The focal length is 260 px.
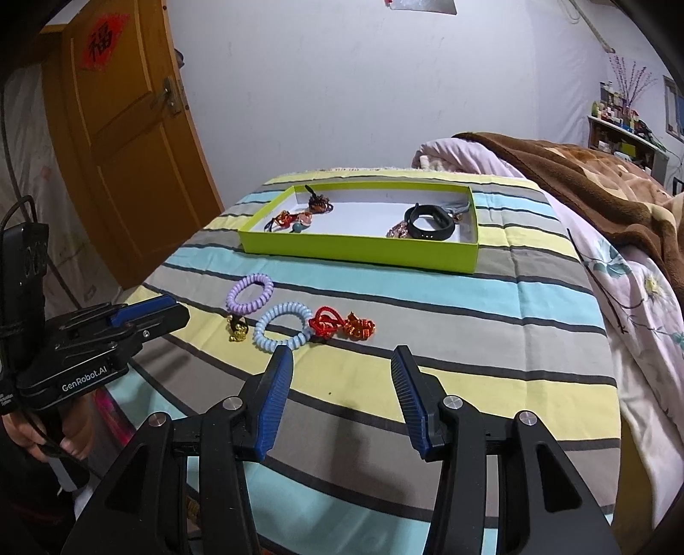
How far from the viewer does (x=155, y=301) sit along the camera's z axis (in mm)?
178

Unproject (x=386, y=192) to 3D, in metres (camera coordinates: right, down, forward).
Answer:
(0.067, -0.137, 0.361)

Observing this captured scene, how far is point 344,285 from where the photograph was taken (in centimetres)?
25.2

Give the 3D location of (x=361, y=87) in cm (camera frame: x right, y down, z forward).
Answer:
(10.9, -100.9, 104.8)

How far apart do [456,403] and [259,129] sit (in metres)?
1.454

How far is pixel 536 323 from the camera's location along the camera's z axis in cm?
17.1

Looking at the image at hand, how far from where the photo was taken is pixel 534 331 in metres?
0.167

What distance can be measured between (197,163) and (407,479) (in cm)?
119.1

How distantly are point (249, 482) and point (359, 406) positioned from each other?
0.090 metres

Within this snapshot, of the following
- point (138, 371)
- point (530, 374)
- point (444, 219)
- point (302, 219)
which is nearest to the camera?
point (530, 374)

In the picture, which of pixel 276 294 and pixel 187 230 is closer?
pixel 276 294

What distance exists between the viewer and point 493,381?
0.491ft

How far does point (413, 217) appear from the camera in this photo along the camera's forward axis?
0.306 m

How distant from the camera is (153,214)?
1.049m

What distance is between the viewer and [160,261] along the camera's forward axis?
1.245m

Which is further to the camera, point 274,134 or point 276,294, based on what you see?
point 274,134

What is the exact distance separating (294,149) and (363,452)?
4.640 ft

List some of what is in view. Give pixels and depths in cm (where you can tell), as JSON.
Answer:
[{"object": "pink sparkly clip", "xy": [398, 231], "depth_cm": 28.0}, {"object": "black band", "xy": [430, 222]}, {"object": "orange wooden door", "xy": [124, 141]}]
